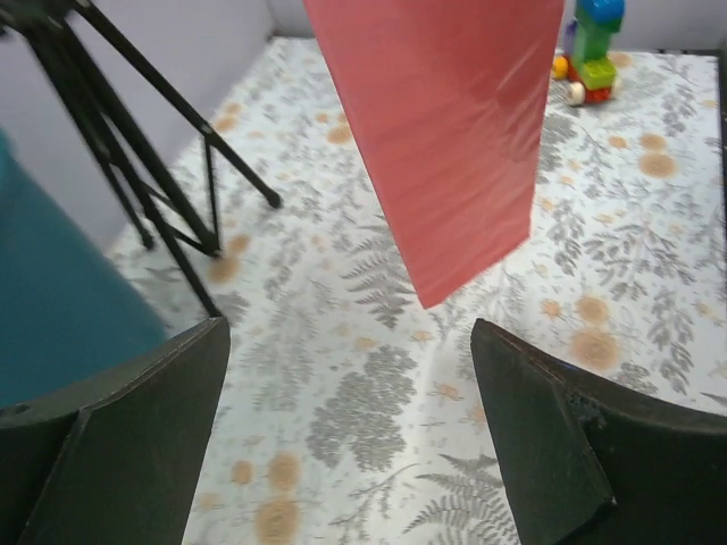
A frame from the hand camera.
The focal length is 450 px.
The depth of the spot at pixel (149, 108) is 63.7 centimetres.
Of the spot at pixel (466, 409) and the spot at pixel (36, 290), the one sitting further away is the spot at pixel (466, 409).
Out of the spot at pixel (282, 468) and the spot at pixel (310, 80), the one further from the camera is the spot at pixel (310, 80).
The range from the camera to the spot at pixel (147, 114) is 63.5 centimetres.
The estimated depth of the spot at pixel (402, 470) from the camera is 38.5 centimetres.
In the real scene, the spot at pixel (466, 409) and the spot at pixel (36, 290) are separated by 34.6 centimetres, point to point.
